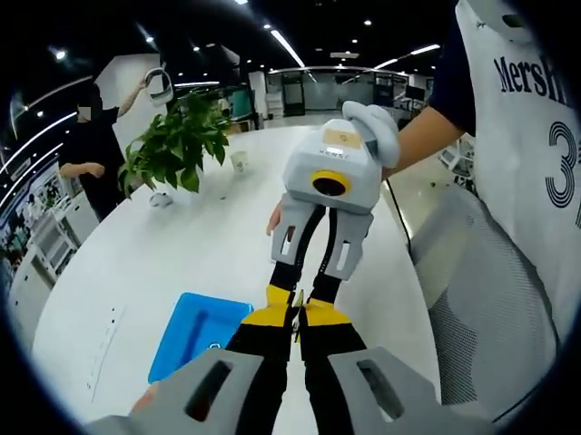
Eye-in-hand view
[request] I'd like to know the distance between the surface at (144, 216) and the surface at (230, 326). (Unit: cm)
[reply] About 58.4 cm.
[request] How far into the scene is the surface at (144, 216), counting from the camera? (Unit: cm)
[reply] About 56.1 cm.
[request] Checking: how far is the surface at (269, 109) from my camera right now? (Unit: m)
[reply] About 5.490 m.
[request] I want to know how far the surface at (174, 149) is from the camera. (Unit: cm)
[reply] About 38.5 cm.
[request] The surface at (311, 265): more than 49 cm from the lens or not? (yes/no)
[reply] No.
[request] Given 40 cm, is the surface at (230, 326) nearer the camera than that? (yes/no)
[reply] Yes.
